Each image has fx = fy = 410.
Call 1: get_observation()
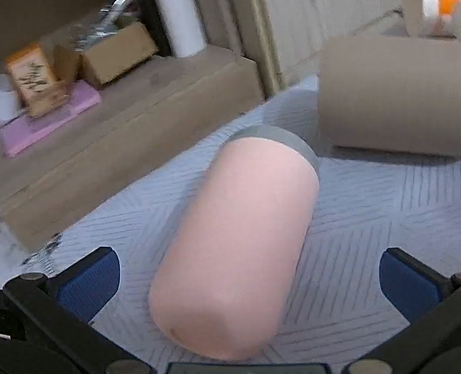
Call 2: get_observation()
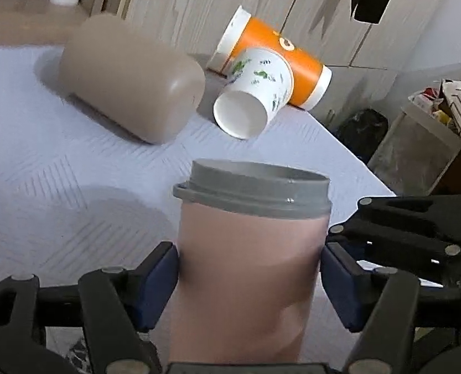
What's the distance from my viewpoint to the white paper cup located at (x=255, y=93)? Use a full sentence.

The white paper cup located at (x=255, y=93) has a depth from the camera of 36.0 cm.

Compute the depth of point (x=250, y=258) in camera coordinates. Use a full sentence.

Seen from the camera, point (x=250, y=258) lies at a depth of 13.5 cm.

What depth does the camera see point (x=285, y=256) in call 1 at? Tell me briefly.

Point (x=285, y=256) in call 1 is at a depth of 19.0 cm.

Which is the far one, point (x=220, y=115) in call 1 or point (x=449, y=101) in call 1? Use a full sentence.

Of point (x=220, y=115) in call 1 and point (x=449, y=101) in call 1, the one farther from the camera is point (x=220, y=115) in call 1.

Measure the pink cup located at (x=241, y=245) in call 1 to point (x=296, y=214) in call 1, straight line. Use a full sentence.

The straight-line distance between the pink cup located at (x=241, y=245) in call 1 and point (x=296, y=214) in call 1 is 3.8 cm.

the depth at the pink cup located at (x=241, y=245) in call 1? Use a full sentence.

Measured from the camera, the pink cup located at (x=241, y=245) in call 1 is 17.7 cm away.

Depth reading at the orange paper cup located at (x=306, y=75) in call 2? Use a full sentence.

Measured from the camera, the orange paper cup located at (x=306, y=75) in call 2 is 45.5 cm away.

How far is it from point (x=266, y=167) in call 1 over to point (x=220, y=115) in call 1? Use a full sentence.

Taking depth into account, point (x=266, y=167) in call 1 and point (x=220, y=115) in call 1 are 46.1 cm apart.

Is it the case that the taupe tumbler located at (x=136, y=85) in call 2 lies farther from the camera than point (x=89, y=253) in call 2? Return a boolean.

true

